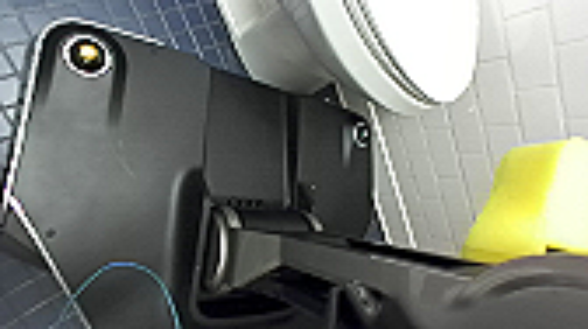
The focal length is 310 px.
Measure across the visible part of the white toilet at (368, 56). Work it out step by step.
True size ≈ 54.5 cm
Endpoints: (243, 56), (474, 56)
Size in the image = 474 - 243 = 231 px
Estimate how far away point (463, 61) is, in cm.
60.9
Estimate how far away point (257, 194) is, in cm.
56.9
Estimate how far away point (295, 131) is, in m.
0.607
